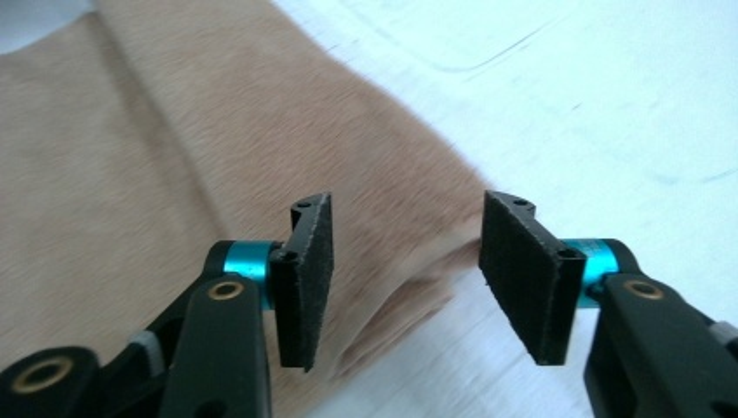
Q1. is the spot at pixel (566, 300) behind the spot at pixel (526, 377) depth-wise
Answer yes or no.
A1. No.

Q2. I need to know: is the spot at pixel (181, 310) nearer the camera than the spot at pixel (636, 141) is? Answer yes or no.
A2. Yes.

Q3. The spot at pixel (227, 51) is how far from the camera? Reply in plain English.
A3. Approximately 211 mm.

